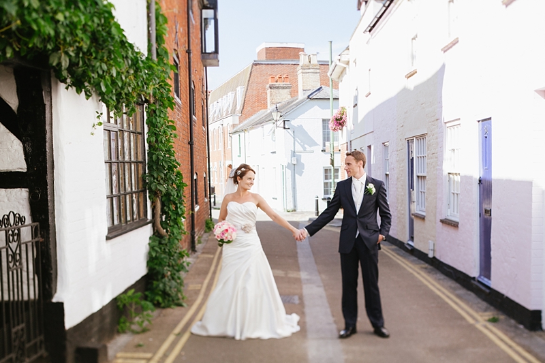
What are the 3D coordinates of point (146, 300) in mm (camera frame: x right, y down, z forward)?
(-1777, 1685, 7750)

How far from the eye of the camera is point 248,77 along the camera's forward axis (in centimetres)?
4553

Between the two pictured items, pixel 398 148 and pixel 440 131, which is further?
pixel 398 148

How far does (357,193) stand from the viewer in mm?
6723

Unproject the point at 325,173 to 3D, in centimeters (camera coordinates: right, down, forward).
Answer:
(317, -48, 3247)

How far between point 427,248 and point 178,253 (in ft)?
18.6

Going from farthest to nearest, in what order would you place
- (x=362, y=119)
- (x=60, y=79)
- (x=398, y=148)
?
(x=362, y=119), (x=398, y=148), (x=60, y=79)

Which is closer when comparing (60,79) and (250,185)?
(60,79)

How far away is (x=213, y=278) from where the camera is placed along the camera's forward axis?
10070mm

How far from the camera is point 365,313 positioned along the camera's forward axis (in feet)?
24.6

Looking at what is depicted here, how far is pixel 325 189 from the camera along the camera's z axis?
3241 cm

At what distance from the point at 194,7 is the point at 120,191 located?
10.3 meters

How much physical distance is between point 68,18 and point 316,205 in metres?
21.9

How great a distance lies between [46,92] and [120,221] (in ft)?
8.00

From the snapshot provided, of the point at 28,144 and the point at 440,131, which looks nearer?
the point at 28,144

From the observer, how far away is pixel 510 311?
7082 mm

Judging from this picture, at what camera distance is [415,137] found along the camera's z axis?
41.0 feet

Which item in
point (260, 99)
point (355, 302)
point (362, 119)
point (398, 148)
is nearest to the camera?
point (355, 302)

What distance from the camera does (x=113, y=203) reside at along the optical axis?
6.87 m

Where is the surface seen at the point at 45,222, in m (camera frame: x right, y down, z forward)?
(-2.12, 0.38, 5.14)

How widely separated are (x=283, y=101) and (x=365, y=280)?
33.7 meters

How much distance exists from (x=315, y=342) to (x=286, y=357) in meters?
0.63

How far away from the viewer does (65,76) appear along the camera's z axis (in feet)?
16.3
